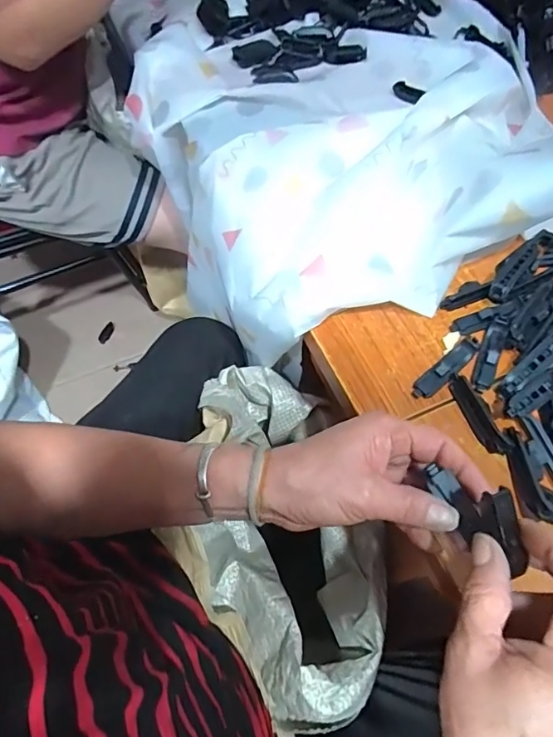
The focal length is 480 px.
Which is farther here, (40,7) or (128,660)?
(40,7)

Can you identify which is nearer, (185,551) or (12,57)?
(185,551)

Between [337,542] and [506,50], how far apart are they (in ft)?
2.11

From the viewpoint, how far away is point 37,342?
1071 mm

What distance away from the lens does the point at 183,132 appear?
0.58m

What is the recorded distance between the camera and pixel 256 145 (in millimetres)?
521

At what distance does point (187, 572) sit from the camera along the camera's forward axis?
1.446 ft

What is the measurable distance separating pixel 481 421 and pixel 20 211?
0.67 m

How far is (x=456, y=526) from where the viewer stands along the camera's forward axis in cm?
28.7

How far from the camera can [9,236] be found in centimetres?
82.9

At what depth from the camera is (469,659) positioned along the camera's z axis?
0.22m

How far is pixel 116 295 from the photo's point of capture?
44.71 inches

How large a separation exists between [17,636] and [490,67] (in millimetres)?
647

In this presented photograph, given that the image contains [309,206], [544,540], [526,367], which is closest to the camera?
[544,540]

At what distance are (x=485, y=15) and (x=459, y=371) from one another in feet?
1.77

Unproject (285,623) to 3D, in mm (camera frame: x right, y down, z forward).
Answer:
(7, 218, 411)

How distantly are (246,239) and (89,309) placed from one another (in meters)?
0.74

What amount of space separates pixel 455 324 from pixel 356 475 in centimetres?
22.6

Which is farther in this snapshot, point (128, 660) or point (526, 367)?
point (526, 367)

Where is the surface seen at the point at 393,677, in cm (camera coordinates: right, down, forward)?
(10.9, 28.7, 44.7)

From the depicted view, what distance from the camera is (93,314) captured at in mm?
1111

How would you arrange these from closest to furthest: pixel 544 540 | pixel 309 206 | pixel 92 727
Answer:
1. pixel 92 727
2. pixel 544 540
3. pixel 309 206

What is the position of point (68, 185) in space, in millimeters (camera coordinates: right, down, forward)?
(-300, -264, 695)
